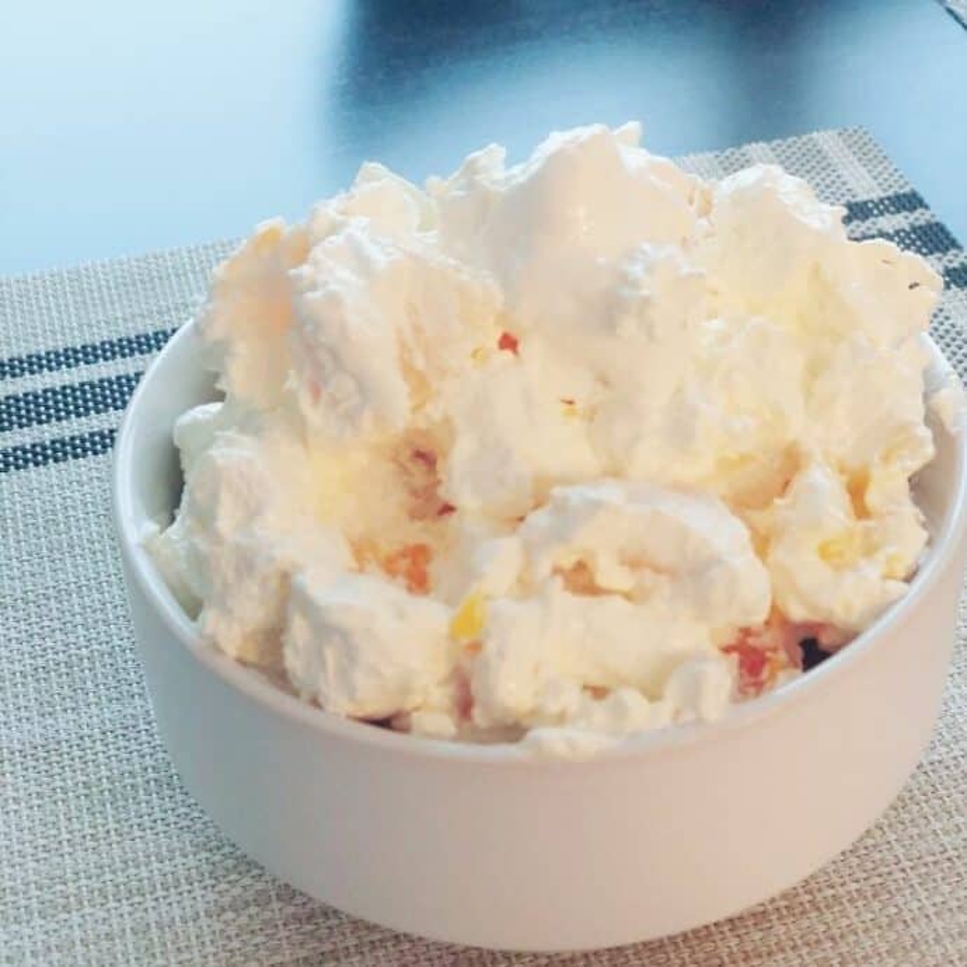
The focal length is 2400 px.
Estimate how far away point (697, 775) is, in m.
0.377
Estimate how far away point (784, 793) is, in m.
0.389
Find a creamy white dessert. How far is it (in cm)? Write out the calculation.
Pixel: (552, 444)
Edge pixels: (149, 540), (956, 388)
Apparent span = √((956 - 149)² + (540 - 388)²) = 821 px
Actual span ≈ 13.5 cm
Distance = focal length × actual span / apparent span = 2400 × 13.5 / 821 = 39.5 cm
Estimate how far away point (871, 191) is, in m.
0.589
